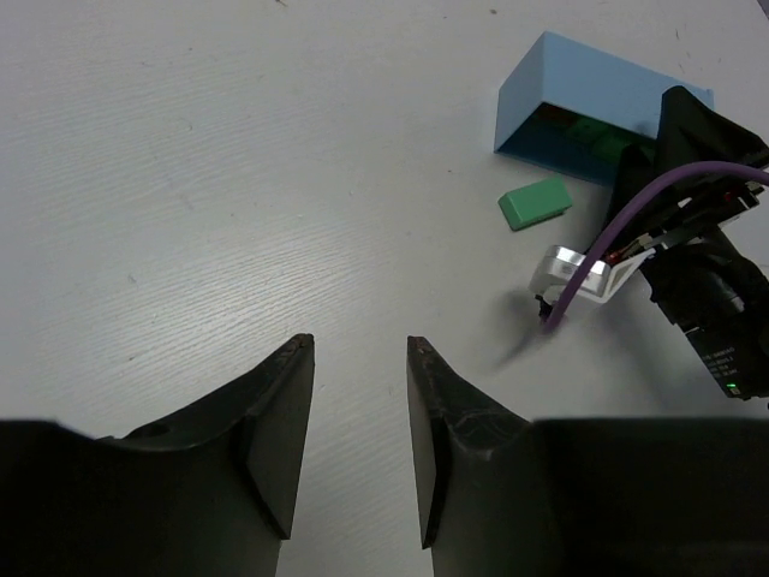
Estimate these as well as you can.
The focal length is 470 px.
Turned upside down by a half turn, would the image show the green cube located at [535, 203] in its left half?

yes

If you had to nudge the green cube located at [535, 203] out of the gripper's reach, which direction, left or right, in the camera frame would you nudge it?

right

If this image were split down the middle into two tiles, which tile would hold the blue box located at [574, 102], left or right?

right

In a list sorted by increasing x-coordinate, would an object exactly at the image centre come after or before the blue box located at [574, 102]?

before

